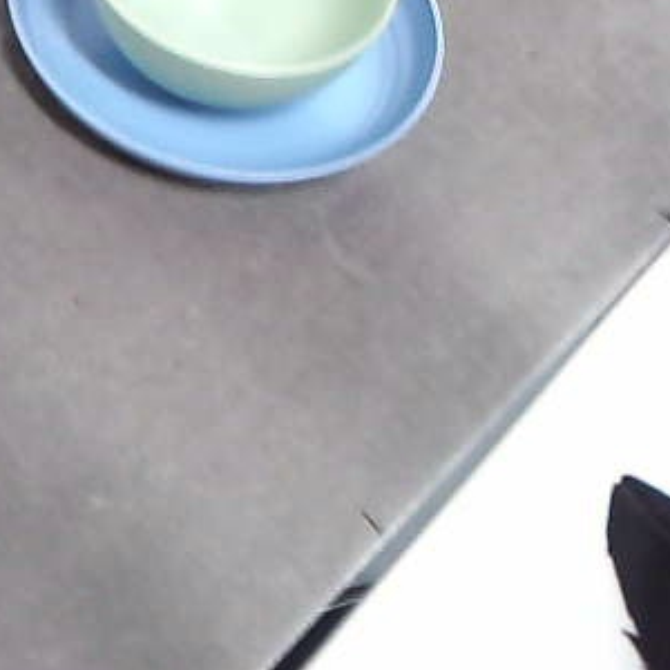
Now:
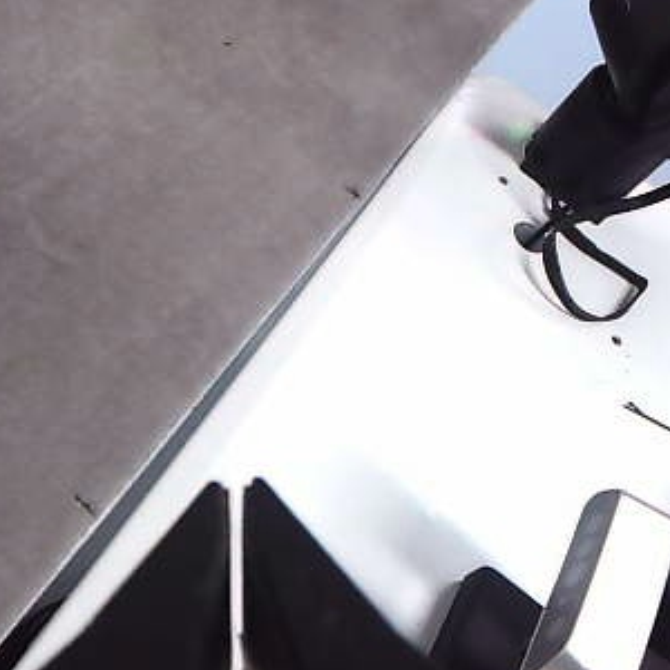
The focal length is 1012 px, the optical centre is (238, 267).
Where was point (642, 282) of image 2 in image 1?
out of view
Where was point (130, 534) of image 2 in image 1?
[416, 559]
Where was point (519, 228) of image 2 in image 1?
out of view
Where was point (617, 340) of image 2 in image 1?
out of view
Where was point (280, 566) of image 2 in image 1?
on the gripper
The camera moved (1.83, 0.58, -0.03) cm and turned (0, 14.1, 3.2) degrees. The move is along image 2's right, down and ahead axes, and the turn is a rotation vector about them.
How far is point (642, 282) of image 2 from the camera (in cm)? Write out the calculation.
In image 1: out of view, so can't triangulate
Depth by eye ≈ 56.1 cm
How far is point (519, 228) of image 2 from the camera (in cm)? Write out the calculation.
In image 1: out of view, so can't triangulate
Depth by eye ≈ 54.1 cm
